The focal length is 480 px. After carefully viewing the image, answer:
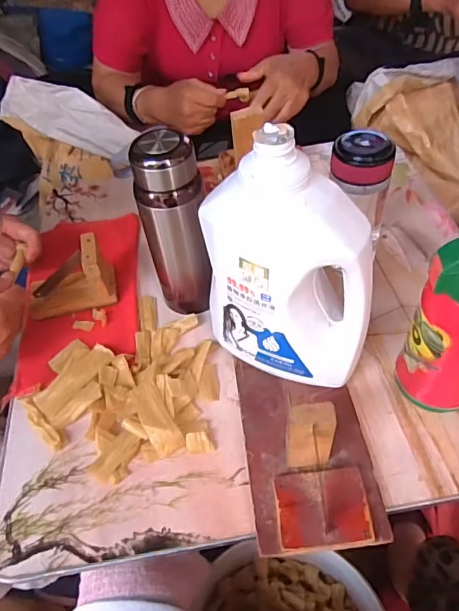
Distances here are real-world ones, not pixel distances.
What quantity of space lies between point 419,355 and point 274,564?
0.439 metres

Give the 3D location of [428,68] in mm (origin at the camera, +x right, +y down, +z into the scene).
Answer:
(498, -596, 1201)

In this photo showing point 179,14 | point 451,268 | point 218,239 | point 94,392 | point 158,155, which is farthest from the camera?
point 179,14

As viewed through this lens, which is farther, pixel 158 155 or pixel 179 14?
pixel 179 14

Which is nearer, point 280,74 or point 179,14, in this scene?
point 280,74

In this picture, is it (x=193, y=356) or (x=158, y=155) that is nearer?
(x=158, y=155)

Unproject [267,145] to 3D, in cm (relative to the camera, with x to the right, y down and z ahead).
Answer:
(2.8, -11.7, 34.9)

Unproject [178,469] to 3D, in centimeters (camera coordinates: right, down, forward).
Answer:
(-5.2, 16.8, 48.8)

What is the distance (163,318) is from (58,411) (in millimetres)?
171

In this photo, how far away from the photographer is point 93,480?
0.484 meters

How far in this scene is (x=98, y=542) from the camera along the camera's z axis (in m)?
0.451

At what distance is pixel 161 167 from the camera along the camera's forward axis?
0.469 m

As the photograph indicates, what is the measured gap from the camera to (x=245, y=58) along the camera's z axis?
99.1cm

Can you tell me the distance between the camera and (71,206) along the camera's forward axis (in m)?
0.796

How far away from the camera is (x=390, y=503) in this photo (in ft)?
1.469

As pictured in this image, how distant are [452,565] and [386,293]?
1.074ft

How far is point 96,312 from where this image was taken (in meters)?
0.616

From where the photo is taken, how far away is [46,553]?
0.450m

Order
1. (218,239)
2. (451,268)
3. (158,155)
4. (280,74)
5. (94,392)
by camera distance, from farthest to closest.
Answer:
(280,74) → (94,392) → (158,155) → (218,239) → (451,268)

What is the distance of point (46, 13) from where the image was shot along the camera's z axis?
75.90 inches

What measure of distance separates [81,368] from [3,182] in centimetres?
123.6

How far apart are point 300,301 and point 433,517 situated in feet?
1.957

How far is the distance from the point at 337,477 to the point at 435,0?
1.158 meters
